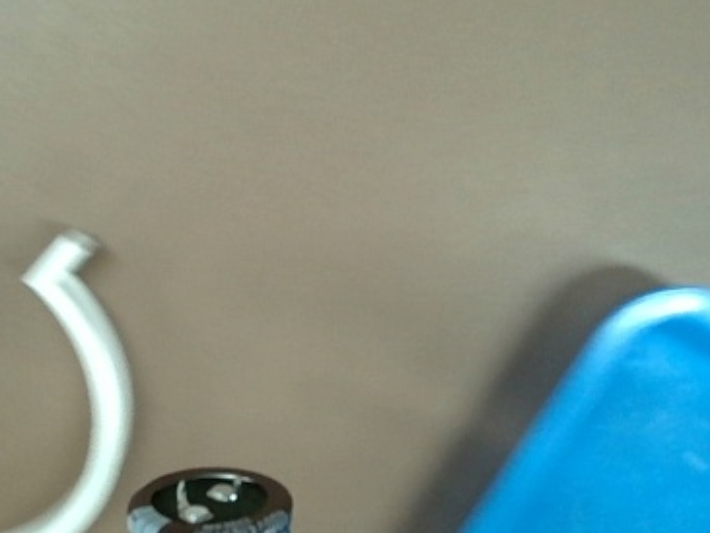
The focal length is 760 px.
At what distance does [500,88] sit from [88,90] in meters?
0.171

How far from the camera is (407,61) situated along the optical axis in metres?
0.325

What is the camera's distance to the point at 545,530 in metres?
0.366

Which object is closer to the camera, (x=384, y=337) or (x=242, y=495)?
(x=242, y=495)

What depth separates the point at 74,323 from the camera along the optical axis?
11.72 inches

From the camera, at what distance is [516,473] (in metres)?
0.327

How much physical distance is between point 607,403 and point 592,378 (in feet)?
0.140

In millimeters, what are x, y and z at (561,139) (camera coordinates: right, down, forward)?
(86, -53, 339)

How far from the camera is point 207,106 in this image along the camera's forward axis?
31.6 cm

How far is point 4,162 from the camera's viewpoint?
30.8cm

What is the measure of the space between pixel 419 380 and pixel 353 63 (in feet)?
0.464

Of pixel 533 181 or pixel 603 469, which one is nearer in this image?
pixel 533 181

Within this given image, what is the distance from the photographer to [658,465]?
1.206 feet

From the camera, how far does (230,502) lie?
0.436ft

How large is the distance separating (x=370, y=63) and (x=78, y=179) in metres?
0.131

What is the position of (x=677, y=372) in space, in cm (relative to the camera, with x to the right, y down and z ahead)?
(14.7, 4.9, 36.1)

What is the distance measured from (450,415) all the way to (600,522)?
9.3 centimetres

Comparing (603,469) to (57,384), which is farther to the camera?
(603,469)

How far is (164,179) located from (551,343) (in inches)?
7.39

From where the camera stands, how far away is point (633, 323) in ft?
1.057

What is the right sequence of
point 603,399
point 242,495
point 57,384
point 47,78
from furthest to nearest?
point 603,399, point 57,384, point 47,78, point 242,495

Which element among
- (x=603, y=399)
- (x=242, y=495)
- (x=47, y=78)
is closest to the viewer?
(x=242, y=495)

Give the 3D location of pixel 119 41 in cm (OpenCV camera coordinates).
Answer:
(-9.6, -9.2, 30.8)
